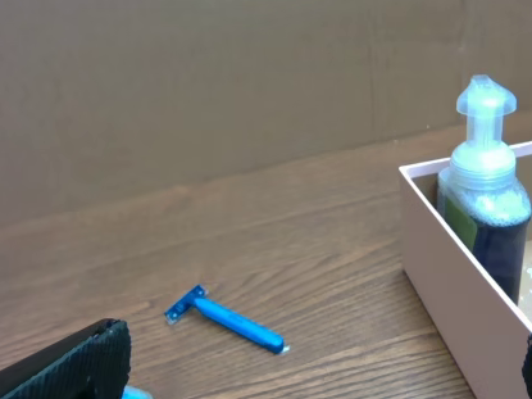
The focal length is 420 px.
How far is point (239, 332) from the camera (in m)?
0.33
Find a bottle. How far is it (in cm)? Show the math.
Location: (485, 207)
Endpoints: (438, 185), (525, 190)
Apparent span = √((525 - 438)² + (190 - 185)²) = 87 px
Real span ≈ 6.0 cm
Depth = focal length · real span / apparent span = 420 · 6.0 / 87 = 29.0 cm
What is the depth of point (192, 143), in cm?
57.9
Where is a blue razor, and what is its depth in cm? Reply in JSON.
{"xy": [223, 316], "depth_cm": 33.6}
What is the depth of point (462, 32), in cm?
60.6
